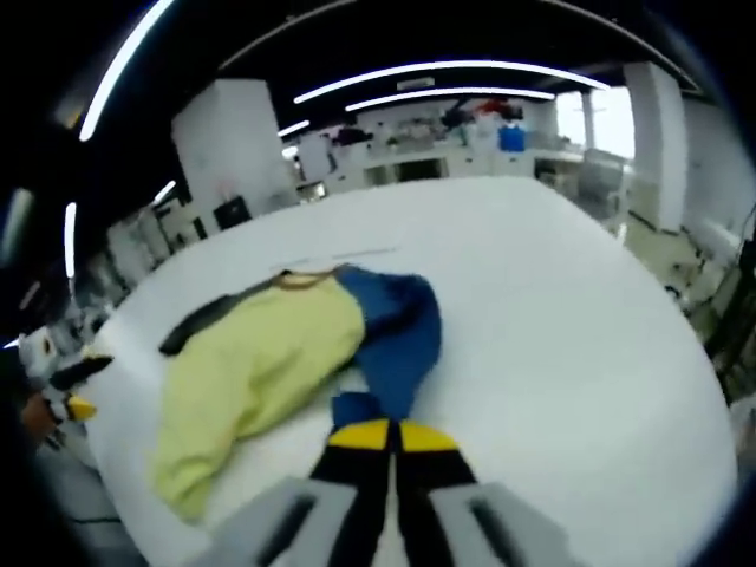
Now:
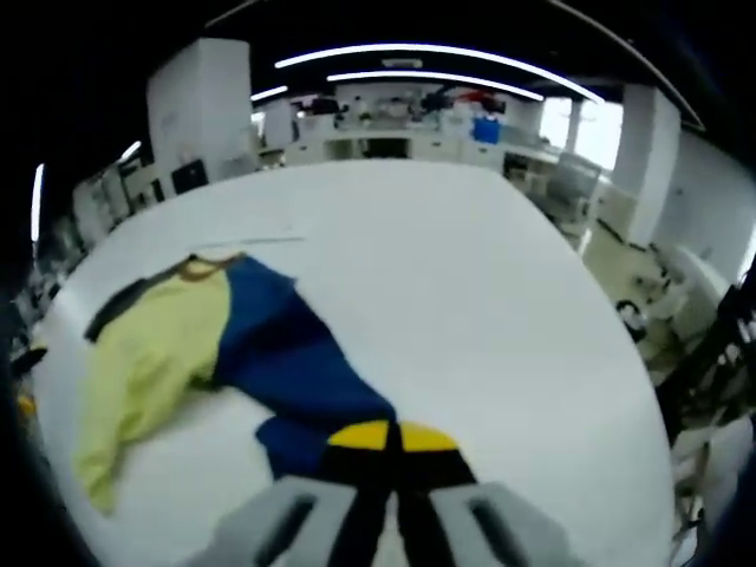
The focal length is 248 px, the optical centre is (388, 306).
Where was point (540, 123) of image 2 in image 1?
[557, 122]
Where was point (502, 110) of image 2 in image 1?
[520, 116]
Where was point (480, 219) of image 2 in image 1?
[537, 222]
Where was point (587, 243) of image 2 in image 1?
[624, 237]
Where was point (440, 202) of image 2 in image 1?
[500, 212]
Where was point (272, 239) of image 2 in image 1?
[365, 252]
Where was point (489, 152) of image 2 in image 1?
[519, 161]
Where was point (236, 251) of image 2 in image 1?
[335, 263]
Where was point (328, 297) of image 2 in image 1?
[443, 290]
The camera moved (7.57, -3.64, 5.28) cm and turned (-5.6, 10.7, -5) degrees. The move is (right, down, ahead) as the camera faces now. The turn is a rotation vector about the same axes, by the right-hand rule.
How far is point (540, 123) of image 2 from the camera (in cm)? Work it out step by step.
Match in image 1: (557, 122)
Lens distortion: too large to triangulate
Estimated depth ≈ 407.7 cm
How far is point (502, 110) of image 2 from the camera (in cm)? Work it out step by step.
Match in image 1: (520, 116)
Lens distortion: too large to triangulate
Estimated depth ≈ 330.8 cm
